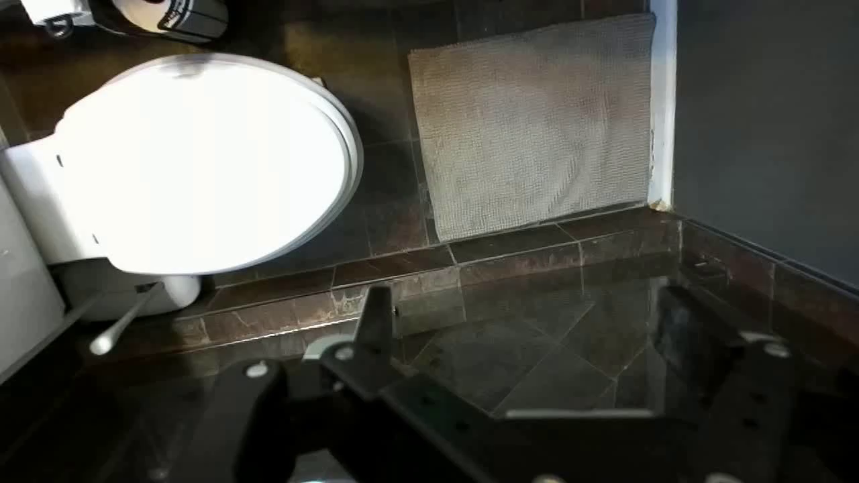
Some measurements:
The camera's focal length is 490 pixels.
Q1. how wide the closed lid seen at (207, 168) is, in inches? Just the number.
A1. 14.3

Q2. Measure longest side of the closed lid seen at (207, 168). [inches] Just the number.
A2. 20.3

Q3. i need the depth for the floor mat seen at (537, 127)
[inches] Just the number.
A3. 48.8

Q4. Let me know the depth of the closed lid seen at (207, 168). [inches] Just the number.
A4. 32.0

